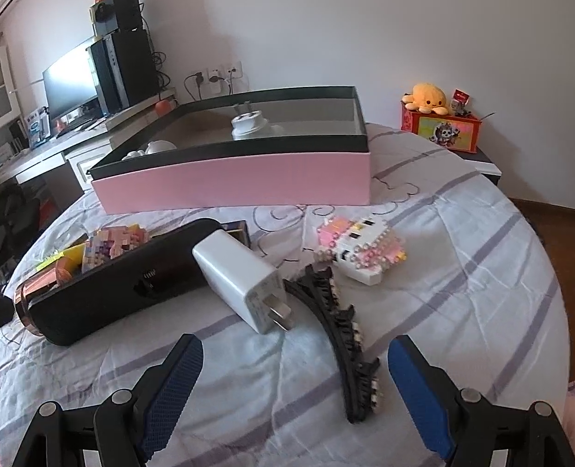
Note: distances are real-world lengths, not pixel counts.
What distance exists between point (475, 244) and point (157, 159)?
0.860ft

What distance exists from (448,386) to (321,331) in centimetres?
7.6

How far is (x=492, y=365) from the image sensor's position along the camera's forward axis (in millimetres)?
102

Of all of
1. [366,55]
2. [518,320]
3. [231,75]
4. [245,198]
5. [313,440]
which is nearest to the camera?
[313,440]

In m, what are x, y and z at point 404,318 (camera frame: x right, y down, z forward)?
(0.061, 0.043, 0.134)

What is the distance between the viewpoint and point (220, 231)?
0.16 m

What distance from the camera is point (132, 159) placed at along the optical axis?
0.762 feet

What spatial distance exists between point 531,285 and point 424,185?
131 millimetres

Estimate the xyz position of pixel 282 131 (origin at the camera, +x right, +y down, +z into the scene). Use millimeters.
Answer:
(-5, -109, 291)

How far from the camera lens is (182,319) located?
0.506 feet

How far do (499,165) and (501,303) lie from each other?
1525 mm

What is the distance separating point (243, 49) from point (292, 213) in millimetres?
1215

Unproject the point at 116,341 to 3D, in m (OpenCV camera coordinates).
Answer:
(-0.106, 0.063, 0.144)

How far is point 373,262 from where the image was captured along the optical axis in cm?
15.0

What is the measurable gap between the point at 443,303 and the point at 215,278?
4.87 inches

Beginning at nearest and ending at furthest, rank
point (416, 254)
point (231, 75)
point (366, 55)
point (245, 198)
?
point (416, 254)
point (245, 198)
point (366, 55)
point (231, 75)

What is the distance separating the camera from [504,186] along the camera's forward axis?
49.36 inches

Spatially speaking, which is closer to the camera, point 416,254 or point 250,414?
point 250,414

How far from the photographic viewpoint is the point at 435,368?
7.8 cm

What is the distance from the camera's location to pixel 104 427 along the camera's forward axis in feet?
0.16

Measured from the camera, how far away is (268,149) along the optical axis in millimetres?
209

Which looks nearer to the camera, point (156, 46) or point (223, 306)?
point (223, 306)

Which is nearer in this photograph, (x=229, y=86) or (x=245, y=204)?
(x=245, y=204)
